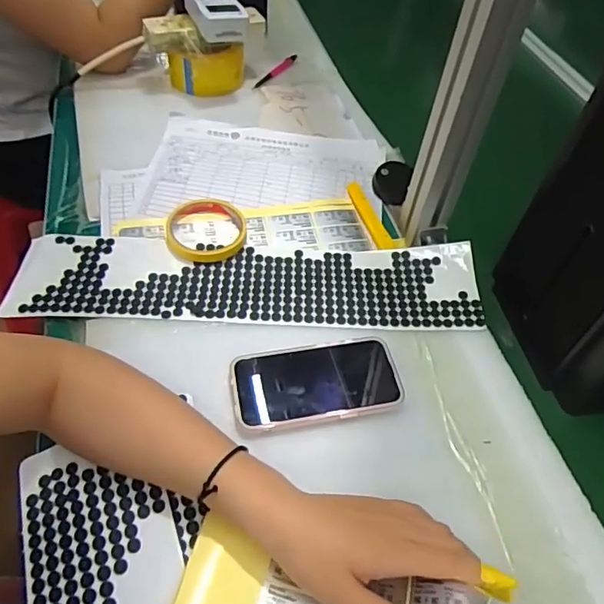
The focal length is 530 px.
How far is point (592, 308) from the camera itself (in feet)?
1.488

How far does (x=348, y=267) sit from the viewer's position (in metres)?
0.594

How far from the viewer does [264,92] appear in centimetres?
80.6

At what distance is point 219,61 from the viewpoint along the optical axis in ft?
2.563

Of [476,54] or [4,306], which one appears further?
[4,306]

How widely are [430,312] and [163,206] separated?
32.5cm

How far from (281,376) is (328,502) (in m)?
0.130

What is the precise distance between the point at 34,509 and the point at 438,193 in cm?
47.7

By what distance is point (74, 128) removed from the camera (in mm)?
729

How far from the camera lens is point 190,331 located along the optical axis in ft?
1.691

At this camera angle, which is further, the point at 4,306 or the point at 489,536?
the point at 4,306

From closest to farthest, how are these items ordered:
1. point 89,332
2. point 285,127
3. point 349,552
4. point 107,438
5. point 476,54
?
1. point 349,552
2. point 107,438
3. point 476,54
4. point 89,332
5. point 285,127

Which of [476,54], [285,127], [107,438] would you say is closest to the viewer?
[107,438]

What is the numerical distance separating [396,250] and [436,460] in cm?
24.1

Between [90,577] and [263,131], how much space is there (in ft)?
1.817

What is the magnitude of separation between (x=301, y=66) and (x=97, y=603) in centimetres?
78.2

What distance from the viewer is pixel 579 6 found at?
1.278 metres

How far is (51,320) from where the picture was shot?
0.522 metres

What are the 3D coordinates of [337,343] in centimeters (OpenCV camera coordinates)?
(3.4, 4.0, 50.8)

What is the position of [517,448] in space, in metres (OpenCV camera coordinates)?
(0.186, 0.126, 0.459)

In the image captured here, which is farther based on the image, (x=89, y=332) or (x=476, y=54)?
(x=89, y=332)

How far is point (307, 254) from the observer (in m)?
0.596

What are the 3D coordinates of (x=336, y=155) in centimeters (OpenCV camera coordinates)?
(4.6, -19.2, 69.8)
